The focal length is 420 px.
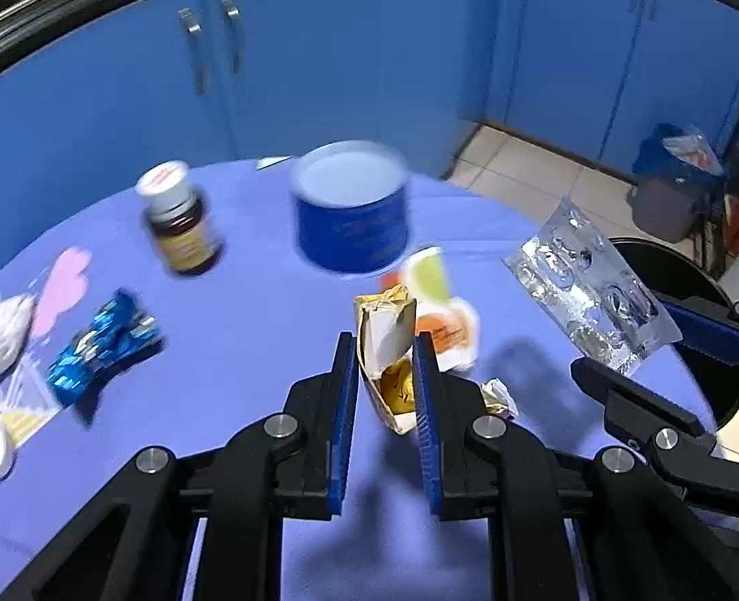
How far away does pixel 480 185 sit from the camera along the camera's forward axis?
123.0cm

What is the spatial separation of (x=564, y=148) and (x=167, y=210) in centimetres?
142.8

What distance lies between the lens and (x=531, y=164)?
4.281 feet

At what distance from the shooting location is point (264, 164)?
339 mm

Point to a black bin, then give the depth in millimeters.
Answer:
(727,377), 307 millimeters

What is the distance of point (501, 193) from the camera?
3.968ft

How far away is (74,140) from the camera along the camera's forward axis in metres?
0.330

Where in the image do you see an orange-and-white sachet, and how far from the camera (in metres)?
(448,316), 0.199 metres

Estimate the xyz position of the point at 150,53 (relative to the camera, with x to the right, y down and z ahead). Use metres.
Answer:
(-0.243, -0.258, 0.349)

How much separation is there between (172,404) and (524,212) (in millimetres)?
1151

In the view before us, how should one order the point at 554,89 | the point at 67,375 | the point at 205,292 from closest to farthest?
the point at 67,375
the point at 205,292
the point at 554,89

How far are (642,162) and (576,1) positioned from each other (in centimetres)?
53.3

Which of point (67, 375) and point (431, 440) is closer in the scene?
point (431, 440)

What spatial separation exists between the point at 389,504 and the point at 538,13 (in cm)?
136.9

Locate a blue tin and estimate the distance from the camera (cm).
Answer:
(350, 214), 23.0 cm

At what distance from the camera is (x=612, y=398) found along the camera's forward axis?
0.390ft

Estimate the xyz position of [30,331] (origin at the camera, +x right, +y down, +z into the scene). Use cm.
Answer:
(-25.0, 3.2, 23.3)

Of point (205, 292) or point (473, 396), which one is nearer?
point (473, 396)

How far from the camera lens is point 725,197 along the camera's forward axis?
2.987 ft

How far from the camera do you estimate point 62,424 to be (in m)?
0.195

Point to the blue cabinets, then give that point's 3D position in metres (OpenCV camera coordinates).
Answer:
[319, 51], at (-0.081, -0.386, 0.569)

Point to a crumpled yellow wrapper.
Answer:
(387, 350)

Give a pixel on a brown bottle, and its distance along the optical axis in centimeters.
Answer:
(180, 221), 23.3 centimeters
